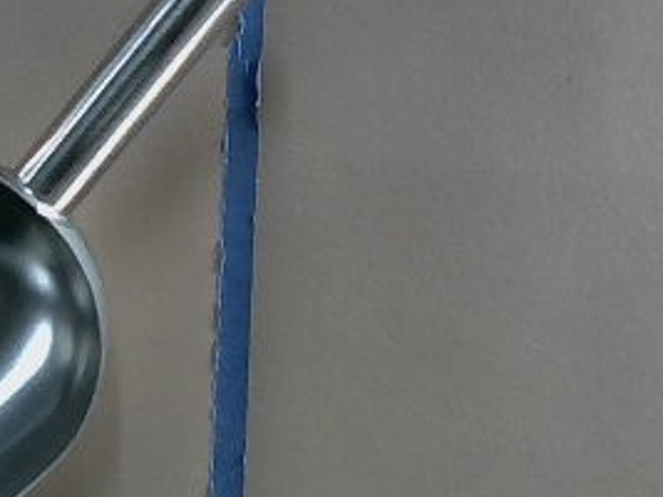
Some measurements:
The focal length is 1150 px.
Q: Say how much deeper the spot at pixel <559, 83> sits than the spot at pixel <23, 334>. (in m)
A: 0.048 m
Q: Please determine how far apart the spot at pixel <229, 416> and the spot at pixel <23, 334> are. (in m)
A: 0.072 m
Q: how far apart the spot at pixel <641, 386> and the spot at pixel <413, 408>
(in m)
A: 0.069 m
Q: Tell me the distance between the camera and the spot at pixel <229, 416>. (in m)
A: 0.347 m
